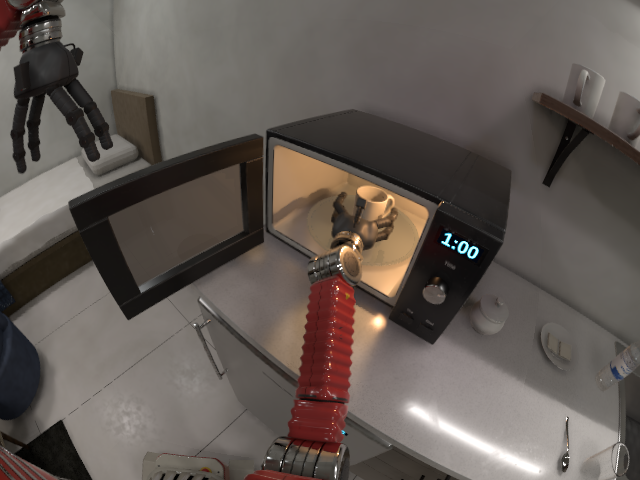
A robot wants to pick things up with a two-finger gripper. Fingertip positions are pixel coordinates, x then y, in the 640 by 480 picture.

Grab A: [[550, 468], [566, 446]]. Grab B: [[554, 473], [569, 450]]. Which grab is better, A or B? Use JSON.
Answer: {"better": "B", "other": "slips"}

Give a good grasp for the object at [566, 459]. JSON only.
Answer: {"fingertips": [[555, 477], [568, 448]]}

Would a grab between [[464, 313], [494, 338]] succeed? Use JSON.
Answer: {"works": false, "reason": "slips"}

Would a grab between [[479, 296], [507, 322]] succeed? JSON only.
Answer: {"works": true}

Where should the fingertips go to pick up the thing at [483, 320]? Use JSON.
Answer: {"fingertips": [[478, 297], [507, 322]]}

